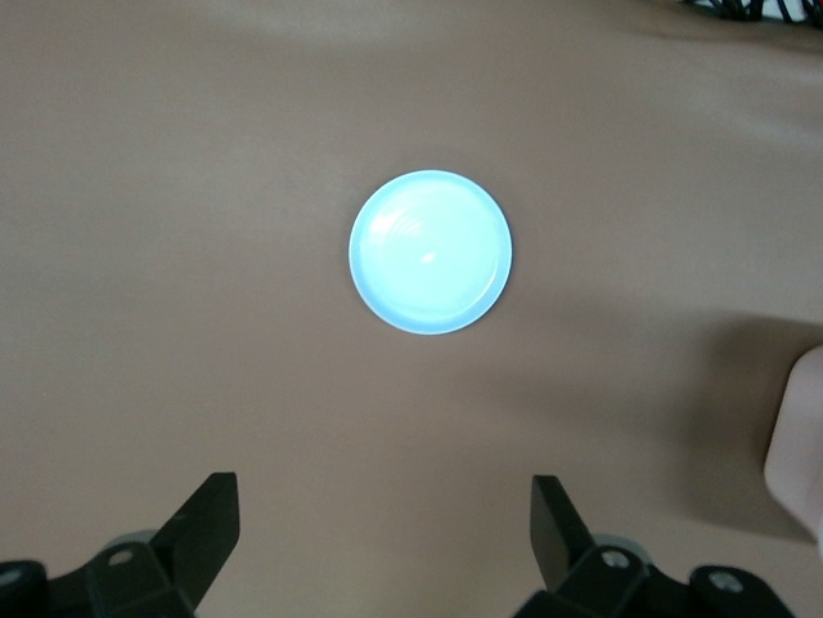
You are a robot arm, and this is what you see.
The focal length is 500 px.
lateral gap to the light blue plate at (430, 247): Right 2.6 centimetres
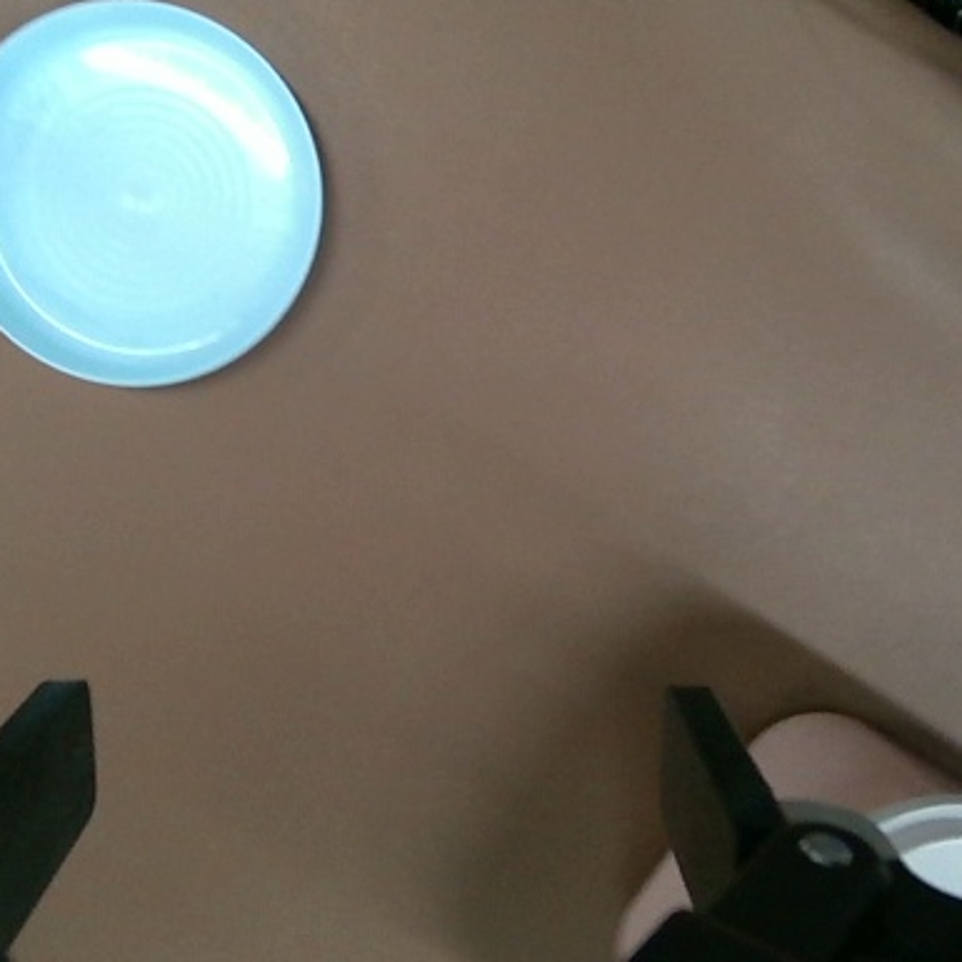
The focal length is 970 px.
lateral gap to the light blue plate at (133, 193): Left 14.1 centimetres
